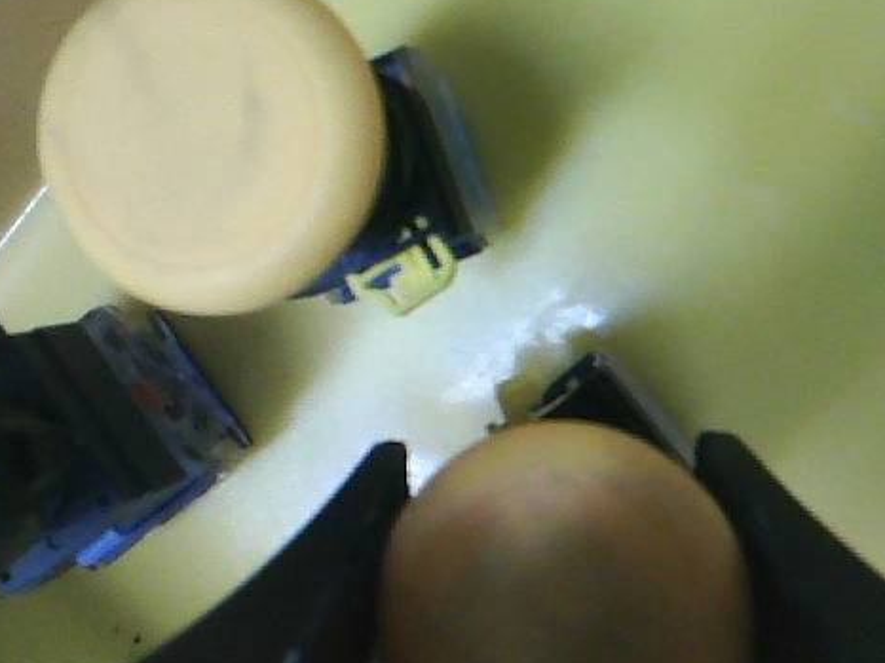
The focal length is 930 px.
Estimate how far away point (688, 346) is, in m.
0.167
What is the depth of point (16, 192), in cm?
18.1
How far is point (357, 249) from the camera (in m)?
0.138
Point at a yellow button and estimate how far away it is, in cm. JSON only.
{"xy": [211, 135], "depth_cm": 10.0}
